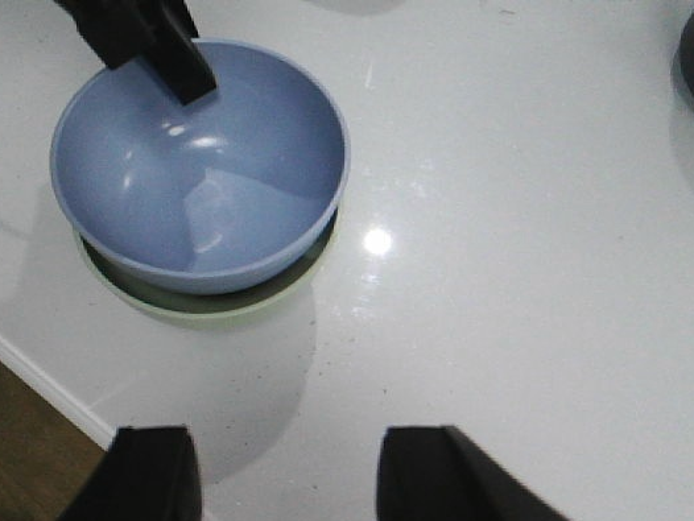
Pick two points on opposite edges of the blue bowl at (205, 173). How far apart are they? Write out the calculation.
Physical size ≈ 13.6 cm
Edges: (65, 213), (342, 126)
Size in the image = √((342 − 65)² + (213 − 126)²) = 290 px
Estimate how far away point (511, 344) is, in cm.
35.2
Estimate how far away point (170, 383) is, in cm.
34.4
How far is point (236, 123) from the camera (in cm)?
35.8
